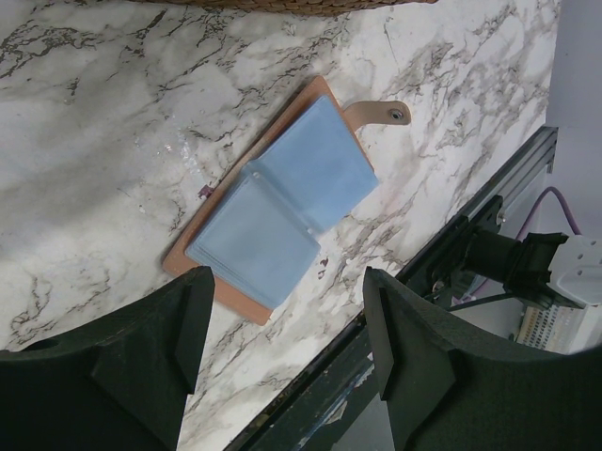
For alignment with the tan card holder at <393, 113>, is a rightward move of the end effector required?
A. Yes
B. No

A

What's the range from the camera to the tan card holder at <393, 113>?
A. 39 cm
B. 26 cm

B

